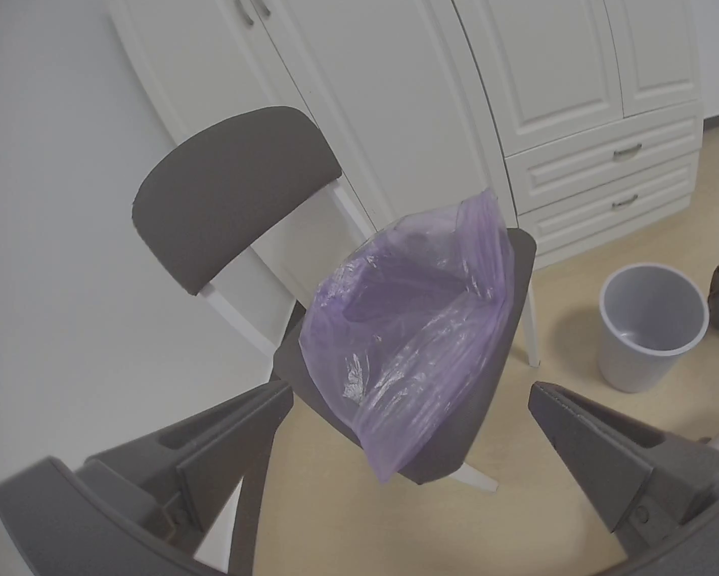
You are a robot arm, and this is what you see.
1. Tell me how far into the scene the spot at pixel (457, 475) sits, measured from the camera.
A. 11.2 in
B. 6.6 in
A
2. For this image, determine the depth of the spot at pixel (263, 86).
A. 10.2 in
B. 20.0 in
B
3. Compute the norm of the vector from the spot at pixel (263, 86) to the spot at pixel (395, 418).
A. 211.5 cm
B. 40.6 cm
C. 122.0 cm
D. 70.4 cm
D
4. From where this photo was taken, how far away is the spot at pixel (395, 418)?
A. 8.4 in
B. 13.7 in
A
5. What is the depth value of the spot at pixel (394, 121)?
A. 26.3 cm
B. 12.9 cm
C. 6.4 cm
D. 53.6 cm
D
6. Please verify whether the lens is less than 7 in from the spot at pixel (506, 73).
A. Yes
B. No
B
